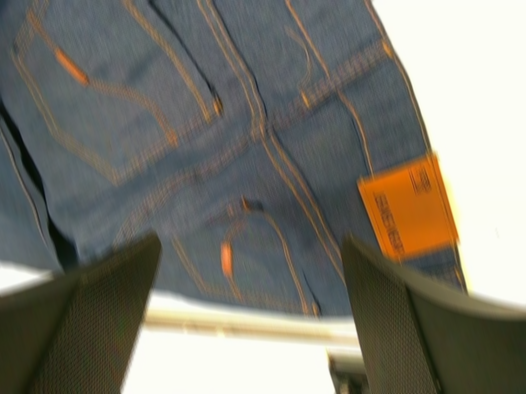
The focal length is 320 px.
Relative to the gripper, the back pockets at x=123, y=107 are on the left.
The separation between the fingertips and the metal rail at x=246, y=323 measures 0.242 m.
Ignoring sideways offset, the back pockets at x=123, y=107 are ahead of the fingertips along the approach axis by 0.158 m.
